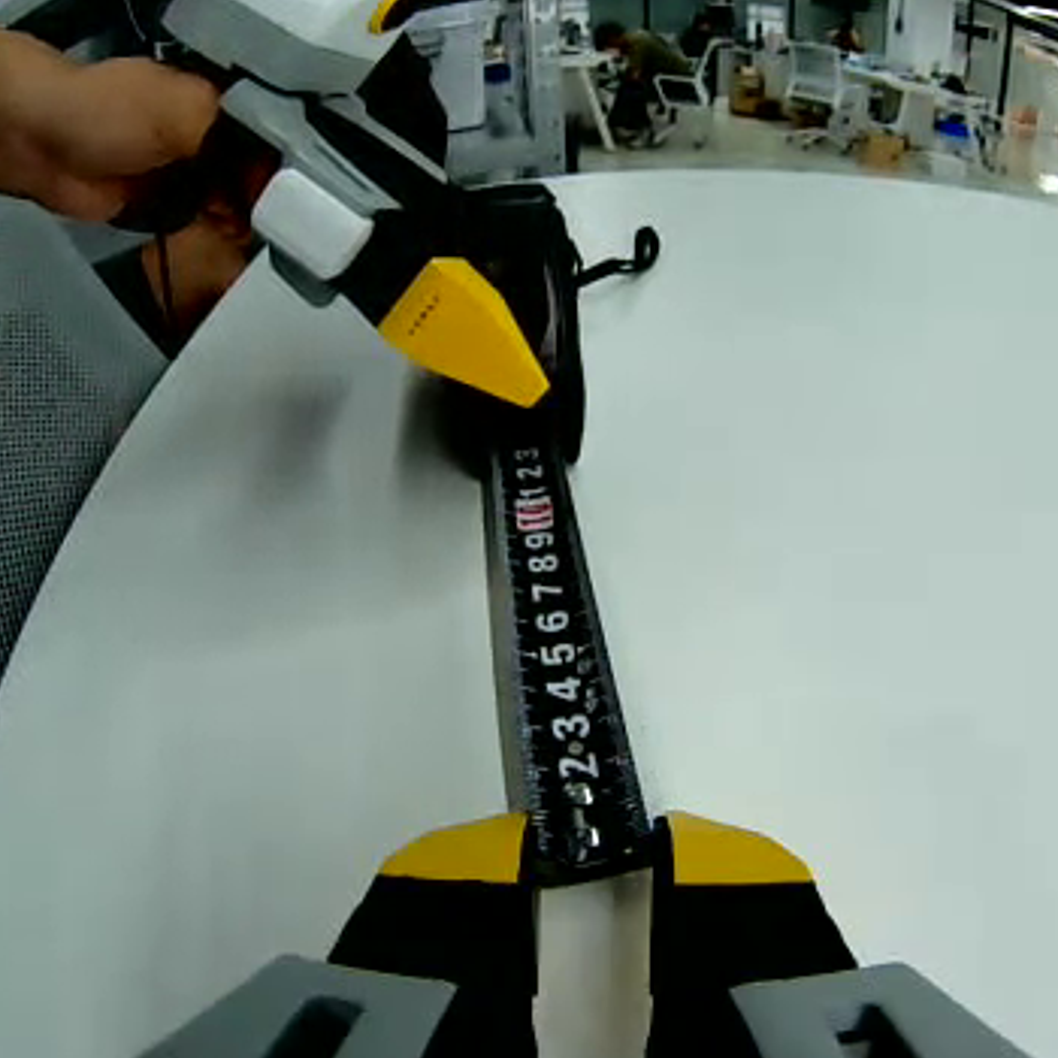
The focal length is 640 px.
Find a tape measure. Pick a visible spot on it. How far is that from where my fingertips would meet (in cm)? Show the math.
Where the fingertips would meet: pixel (617, 794), depth ≈ 12.5 cm
Tape measure: pixel (566, 742), depth ≈ 12.3 cm
Forward = object depth - fingertip depth = 12.3 - 12.5 = -0.2 cm
Right of the fingertips ≈ -1.0 cm
Down from the fingertips ≈ -1.3 cm
Distance = √(forward² + right² + down²) = √((-0.2)² + (-1.0)² + (-1.3)²) = 1.7 cm
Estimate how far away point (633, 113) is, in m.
3.143
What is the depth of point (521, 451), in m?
0.197
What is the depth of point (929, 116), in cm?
331.1
